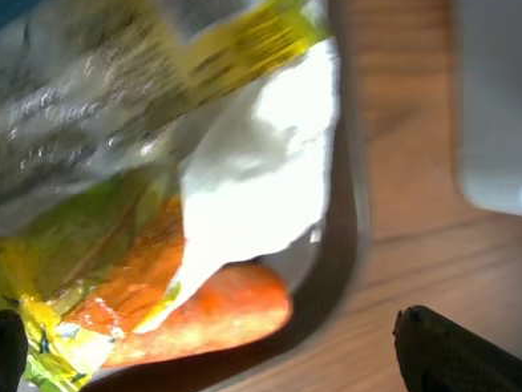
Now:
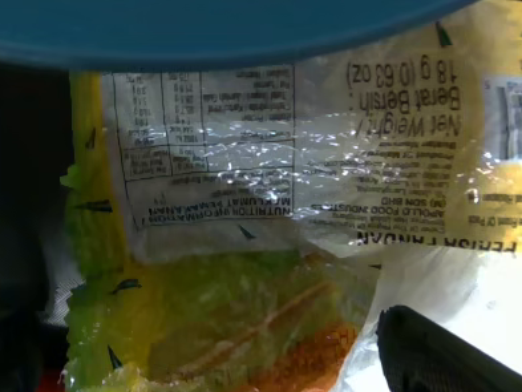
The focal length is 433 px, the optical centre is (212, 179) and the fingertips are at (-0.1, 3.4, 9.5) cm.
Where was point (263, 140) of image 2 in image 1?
[40, 108]
